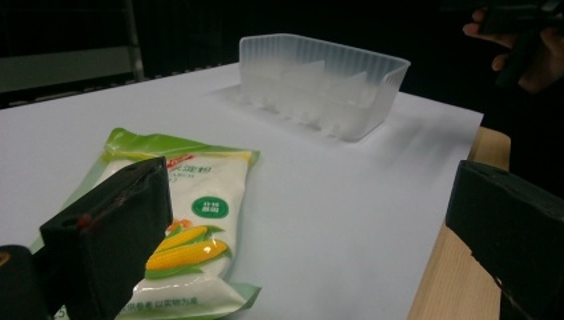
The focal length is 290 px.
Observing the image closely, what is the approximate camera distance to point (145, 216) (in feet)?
0.23

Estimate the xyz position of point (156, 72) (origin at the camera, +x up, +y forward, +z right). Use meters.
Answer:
(0.688, 2.275, -0.987)

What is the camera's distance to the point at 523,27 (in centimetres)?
28.5

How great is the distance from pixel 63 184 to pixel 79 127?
118 mm

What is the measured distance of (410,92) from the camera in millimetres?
650

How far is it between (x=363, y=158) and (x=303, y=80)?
182 mm

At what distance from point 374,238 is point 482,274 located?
0.09 meters

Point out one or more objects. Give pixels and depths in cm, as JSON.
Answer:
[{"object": "packet", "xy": [182, 231], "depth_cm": 17.1}, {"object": "container", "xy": [322, 94], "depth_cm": 36.9}]

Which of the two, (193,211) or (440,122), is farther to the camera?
(440,122)

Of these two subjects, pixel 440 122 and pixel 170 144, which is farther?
pixel 440 122

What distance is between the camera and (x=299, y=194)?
0.28m

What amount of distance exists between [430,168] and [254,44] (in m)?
0.32

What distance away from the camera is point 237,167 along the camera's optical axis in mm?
258

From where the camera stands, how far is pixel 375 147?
377 mm

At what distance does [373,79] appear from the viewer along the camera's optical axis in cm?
45.7

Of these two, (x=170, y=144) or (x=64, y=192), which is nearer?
(x=64, y=192)

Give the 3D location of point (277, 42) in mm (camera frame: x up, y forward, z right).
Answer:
(209, 513, -6)

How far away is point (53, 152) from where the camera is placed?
300 mm
